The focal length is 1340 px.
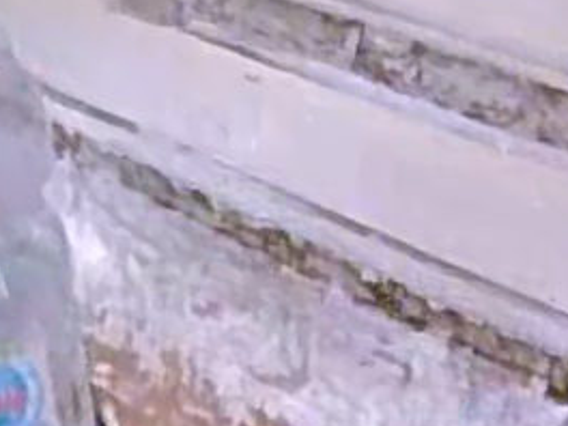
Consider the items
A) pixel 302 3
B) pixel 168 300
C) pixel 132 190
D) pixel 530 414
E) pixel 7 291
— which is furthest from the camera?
pixel 302 3

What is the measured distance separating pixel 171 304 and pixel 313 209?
85 millimetres

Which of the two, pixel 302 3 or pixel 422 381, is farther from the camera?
pixel 302 3

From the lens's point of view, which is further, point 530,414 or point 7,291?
point 530,414

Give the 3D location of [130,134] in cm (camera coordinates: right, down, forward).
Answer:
(-8.4, -4.3, 73.3)

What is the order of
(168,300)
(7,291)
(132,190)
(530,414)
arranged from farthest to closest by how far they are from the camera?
1. (132,190)
2. (168,300)
3. (530,414)
4. (7,291)

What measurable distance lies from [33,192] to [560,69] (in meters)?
0.379

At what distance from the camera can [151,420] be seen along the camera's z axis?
0.607m

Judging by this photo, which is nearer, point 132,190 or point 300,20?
point 132,190

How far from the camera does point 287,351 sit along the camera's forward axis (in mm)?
642

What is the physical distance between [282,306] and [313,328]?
0.023 metres

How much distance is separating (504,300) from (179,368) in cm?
15.7

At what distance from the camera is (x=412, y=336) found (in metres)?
0.641

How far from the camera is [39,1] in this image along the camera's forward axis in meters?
0.855

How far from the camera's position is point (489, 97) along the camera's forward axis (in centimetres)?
80.1

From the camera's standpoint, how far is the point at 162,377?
2.076 feet

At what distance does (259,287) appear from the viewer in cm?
67.9

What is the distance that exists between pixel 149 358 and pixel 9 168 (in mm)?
164

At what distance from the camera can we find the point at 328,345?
0.642 meters

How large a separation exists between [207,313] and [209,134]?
0.108 m

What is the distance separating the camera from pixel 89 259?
69.2cm

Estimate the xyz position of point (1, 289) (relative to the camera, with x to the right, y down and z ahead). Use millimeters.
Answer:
(-108, 29, 515)

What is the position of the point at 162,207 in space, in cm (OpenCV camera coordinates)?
(-6.7, -0.3, 73.4)
